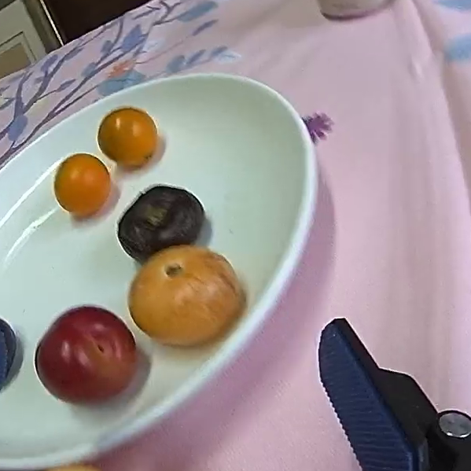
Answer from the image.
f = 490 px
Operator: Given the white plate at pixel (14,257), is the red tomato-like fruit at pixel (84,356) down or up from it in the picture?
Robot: down
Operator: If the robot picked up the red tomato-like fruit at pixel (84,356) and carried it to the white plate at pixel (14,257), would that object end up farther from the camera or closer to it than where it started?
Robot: farther
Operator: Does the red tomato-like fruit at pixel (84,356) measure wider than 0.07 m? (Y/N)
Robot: N
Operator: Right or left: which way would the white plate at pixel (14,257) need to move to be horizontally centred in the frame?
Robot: right
